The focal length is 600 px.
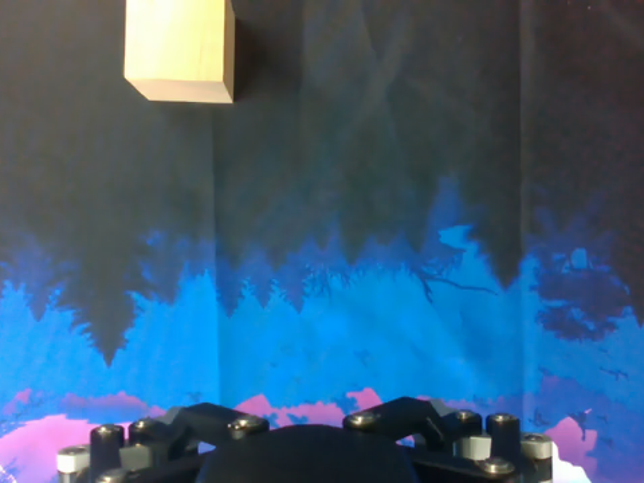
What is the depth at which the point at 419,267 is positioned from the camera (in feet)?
1.38

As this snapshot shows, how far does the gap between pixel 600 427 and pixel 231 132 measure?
327 mm

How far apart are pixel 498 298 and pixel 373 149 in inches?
5.31

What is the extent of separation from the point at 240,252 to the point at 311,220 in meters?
0.05

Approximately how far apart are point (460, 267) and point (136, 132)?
24.3cm

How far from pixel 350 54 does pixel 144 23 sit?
0.14 meters

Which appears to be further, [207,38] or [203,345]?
[203,345]

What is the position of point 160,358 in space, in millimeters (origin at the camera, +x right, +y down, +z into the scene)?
(-111, 81, 418)

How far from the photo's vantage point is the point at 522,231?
42.3 cm

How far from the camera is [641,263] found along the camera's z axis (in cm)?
42.5

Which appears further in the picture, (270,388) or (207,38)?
(270,388)

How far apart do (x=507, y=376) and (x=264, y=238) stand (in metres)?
0.19

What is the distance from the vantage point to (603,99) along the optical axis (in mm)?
423

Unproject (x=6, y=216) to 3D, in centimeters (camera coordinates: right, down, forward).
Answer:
(-21.6, -1.7, 41.5)

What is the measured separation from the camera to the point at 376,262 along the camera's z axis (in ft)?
1.38

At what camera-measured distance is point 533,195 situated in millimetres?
423

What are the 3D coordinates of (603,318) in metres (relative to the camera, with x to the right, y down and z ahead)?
(0.194, 0.053, 0.424)

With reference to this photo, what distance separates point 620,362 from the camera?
0.42 metres

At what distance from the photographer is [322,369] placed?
0.42m

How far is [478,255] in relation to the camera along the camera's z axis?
1.385 ft
